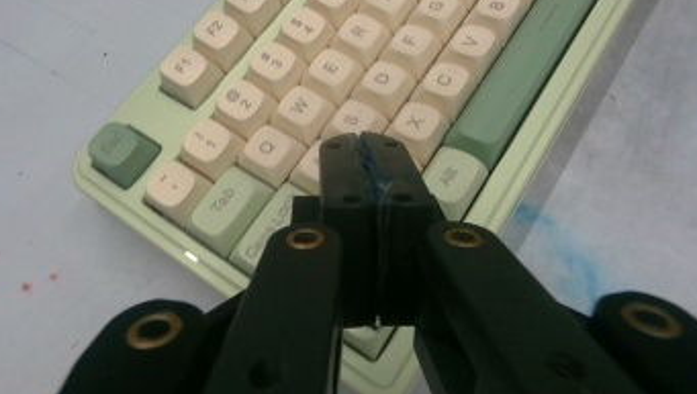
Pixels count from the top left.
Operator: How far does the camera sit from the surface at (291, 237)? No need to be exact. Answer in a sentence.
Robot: It's 79 mm away.
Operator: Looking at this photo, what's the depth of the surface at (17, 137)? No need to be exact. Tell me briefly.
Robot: Around 208 mm.
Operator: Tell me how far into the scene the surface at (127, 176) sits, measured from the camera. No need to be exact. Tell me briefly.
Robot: About 151 mm.
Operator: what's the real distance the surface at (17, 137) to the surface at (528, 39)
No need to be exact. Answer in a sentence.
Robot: It's about 230 mm.
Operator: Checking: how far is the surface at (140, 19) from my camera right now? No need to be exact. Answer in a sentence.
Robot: That's 229 mm.
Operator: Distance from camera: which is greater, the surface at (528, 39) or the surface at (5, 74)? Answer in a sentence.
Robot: The surface at (5, 74) is the farther one.
